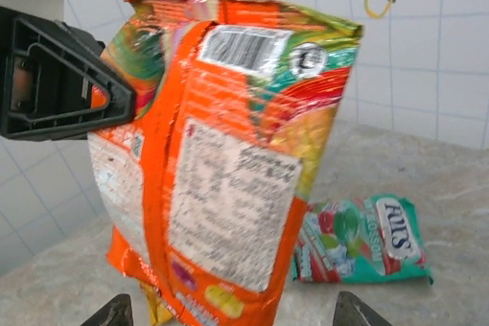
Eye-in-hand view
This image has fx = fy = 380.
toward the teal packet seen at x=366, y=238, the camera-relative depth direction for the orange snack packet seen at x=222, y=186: farther
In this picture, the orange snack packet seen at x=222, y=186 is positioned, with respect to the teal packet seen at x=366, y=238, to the left.
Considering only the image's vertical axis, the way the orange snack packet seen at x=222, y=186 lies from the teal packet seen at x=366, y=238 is up.
